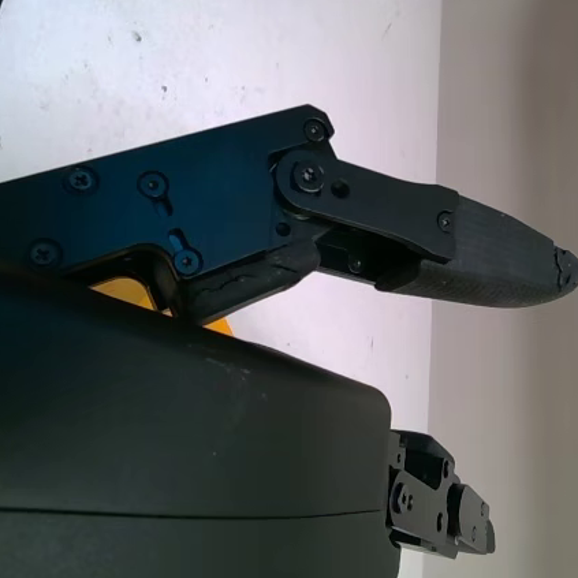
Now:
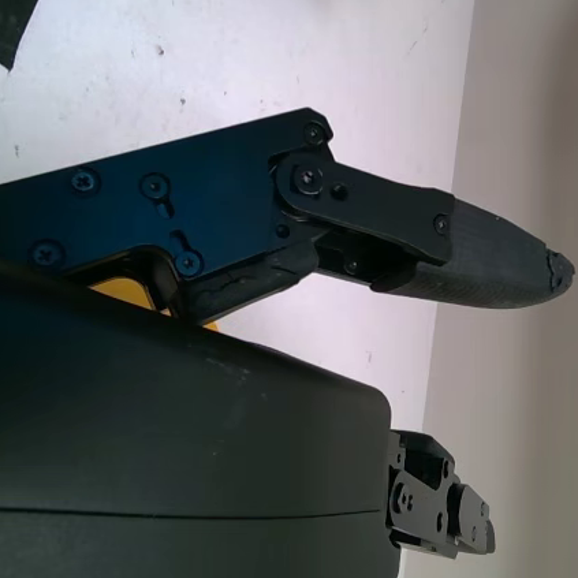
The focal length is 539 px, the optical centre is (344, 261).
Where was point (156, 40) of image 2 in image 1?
[132, 26]
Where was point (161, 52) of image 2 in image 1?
[139, 38]
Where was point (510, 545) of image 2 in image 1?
[522, 522]
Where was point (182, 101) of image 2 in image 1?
[164, 88]
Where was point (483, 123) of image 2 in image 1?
[460, 106]
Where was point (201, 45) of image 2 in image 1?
[178, 31]
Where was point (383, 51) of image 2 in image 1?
[358, 35]
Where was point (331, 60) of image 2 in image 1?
[308, 45]
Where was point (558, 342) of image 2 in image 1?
[552, 316]
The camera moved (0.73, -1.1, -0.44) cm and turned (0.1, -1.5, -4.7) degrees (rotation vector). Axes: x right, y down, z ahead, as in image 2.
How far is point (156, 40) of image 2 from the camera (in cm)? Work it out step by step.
Match in image 1: (132, 26)
Lens distortion: small
Without the rotation = (132, 26) rotated by (-0.1, 1.5, 4.7) degrees = (168, 13)
Shift in y = 13 - 40 = -27 px
Pixels from centre = 13 - 261 = -248 px
Depth = (focal length · move down - pixels from centre · move ahead) / shift = (539 · (-1.1) - (-248) · (-0.44)) / (-27) = (-592.9 - 109.12) / (-27) = -702.02 / (-27) = 26.0 cm
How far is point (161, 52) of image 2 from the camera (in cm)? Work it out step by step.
Match in image 1: (139, 38)
Lens distortion: small
Without the rotation = (139, 38) rotated by (-0.1, 1.5, 4.7) degrees = (174, 26)
Shift in y = 26 - 52 = -26 px
Pixels from centre = 26 - 261 = -235 px
Depth = (focal length · move down - pixels from centre · move ahead) / shift = (539 · (-1.1) - (-235) · (-0.44)) / (-26) = (-592.9 - 103.4) / (-26) = -696.3 / (-26) = 26.8 cm
